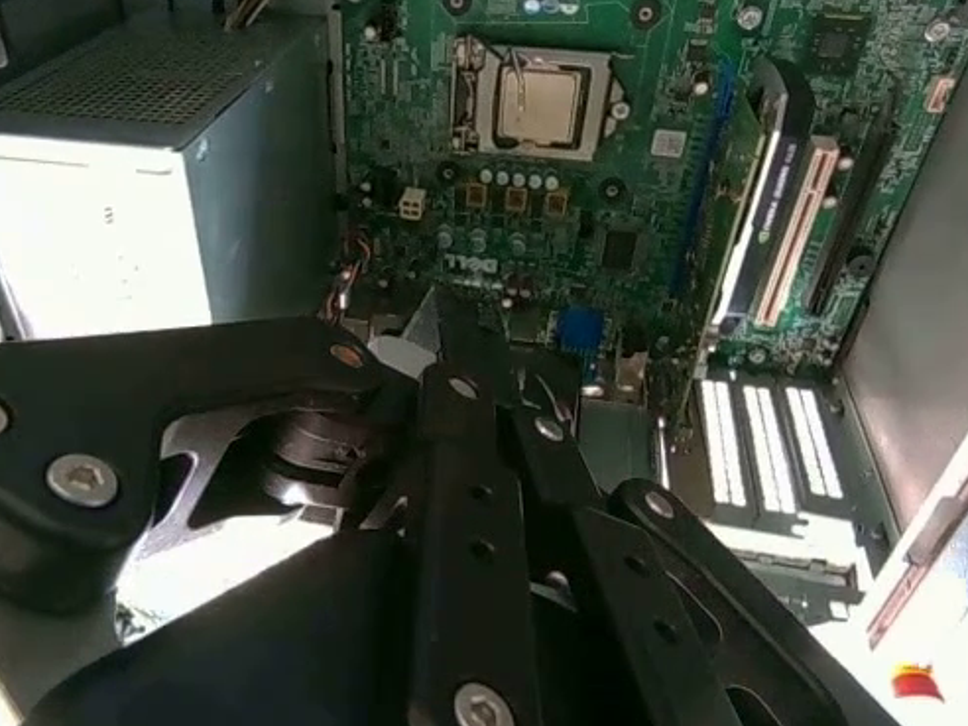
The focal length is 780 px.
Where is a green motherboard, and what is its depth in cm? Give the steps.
Position in the image: (559, 142)
Edges: (347, 190), (926, 148)
Size in pixels = √((926 - 347)² + (190 - 148)²) = 581 px
True size ≈ 24.7 cm
Depth = focal length × true size / size in pixels = 780 × 24.7 / 581 = 33.2 cm
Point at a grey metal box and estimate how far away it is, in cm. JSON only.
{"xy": [148, 178], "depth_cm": 23.5}
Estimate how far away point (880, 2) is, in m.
0.28
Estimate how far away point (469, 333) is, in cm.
14.3
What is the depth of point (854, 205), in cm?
32.3
